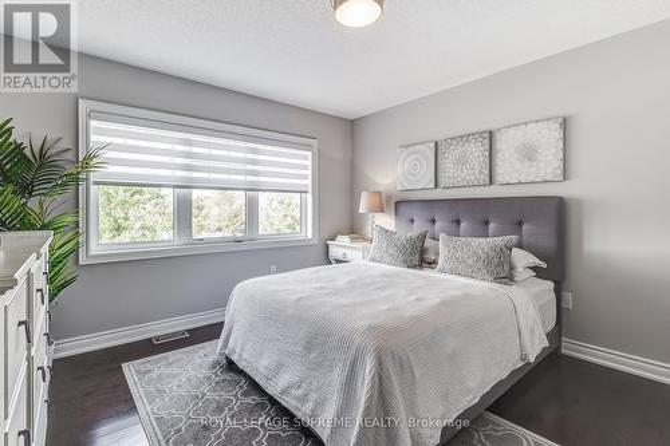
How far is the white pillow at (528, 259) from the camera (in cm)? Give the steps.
Endpoints: (512, 264), (545, 263)
True span ~ 25.9 cm
Span in pixels = sqrt((545 - 512)**2 + (264 - 263)**2) = 33 px
Focal length ~ 320 px
Depth = focal length * true span / span in pixels = 320 * 25.9 / 33 = 251.2 cm
